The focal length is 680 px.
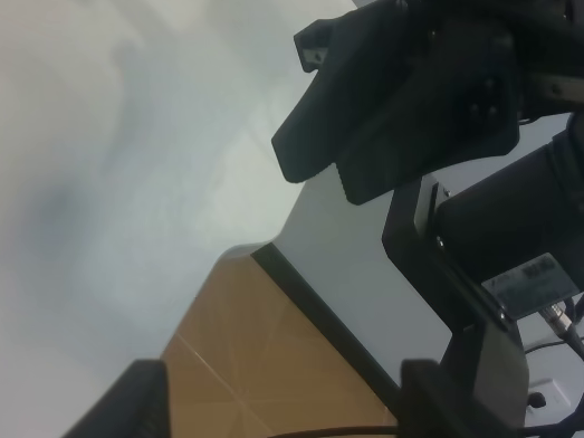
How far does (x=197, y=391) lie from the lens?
140.0cm

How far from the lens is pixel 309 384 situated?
168.1 cm

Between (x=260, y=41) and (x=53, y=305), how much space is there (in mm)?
273

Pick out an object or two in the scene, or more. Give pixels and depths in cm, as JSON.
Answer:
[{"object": "wooden floor", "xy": [267, 354], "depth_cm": 160.9}]

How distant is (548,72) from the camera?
19.7 centimetres

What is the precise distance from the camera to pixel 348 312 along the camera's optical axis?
5.862ft

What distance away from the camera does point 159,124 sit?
348 mm

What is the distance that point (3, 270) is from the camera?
0.245m

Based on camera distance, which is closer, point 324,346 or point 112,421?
point 112,421

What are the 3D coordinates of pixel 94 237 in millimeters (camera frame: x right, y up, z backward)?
(-83, -8, -284)

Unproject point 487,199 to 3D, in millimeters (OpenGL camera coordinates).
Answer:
(131, 13, -460)

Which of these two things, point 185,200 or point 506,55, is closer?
point 506,55

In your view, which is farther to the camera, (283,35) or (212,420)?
(212,420)

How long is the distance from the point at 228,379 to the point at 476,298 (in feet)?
3.614

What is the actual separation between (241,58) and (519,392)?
285mm

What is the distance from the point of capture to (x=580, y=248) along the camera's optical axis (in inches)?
17.13

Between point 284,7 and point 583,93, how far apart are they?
1.180 feet

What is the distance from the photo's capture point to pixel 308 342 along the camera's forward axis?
174.6cm
